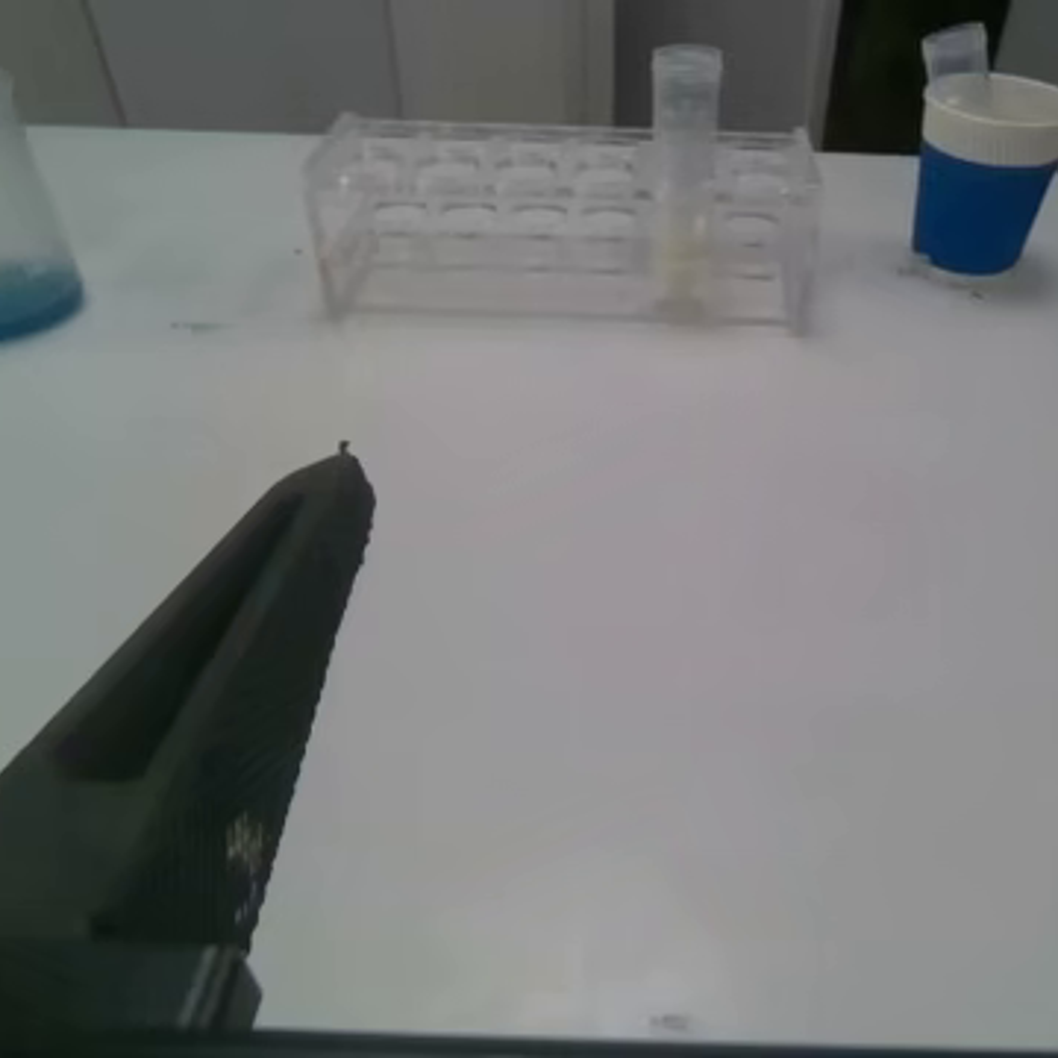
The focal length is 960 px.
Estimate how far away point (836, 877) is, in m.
0.263
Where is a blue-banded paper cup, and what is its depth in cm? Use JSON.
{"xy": [997, 127], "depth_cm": 45.2}
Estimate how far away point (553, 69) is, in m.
1.057
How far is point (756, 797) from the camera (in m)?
0.281
